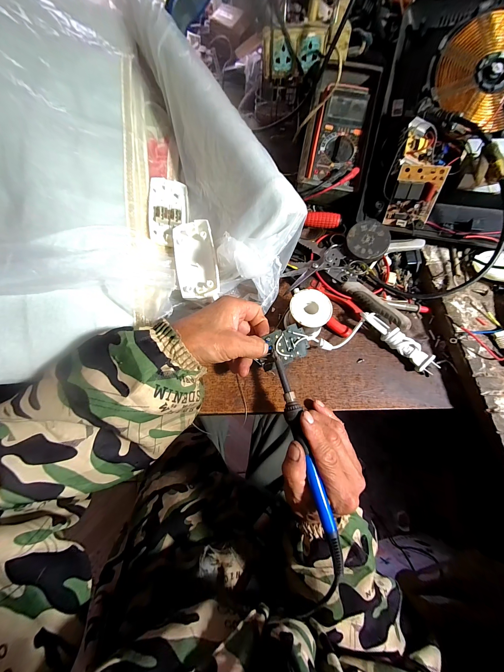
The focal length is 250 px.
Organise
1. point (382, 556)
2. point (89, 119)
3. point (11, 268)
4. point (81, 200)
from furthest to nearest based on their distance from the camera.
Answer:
point (382, 556)
point (89, 119)
point (81, 200)
point (11, 268)

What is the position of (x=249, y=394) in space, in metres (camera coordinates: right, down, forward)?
(-0.003, 0.074, 0.311)

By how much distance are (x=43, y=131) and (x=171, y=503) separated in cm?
60.3

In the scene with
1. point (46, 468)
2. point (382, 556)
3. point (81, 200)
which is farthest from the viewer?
point (382, 556)

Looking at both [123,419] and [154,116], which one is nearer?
[123,419]

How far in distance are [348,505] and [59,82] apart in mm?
608

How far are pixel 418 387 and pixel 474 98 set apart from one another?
409mm

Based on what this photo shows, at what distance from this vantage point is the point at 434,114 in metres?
0.32

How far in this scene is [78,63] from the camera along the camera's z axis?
1.109ft

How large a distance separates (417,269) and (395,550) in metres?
0.90

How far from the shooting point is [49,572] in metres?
0.24

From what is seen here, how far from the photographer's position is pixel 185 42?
0.33 metres

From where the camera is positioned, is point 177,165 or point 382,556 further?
point 382,556

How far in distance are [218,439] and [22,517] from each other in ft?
1.41

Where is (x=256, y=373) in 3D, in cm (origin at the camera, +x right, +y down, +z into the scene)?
(0.6, 4.8, 32.0)

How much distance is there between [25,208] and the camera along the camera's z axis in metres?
0.27

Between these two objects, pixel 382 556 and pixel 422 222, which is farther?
pixel 382 556

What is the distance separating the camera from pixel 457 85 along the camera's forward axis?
342 millimetres

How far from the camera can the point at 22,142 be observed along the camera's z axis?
0.28m

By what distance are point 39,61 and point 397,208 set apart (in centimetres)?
51.8

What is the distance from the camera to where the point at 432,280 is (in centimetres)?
35.1

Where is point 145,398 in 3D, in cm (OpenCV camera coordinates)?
(-9.6, 5.7, 22.3)

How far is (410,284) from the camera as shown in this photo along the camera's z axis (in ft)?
1.23
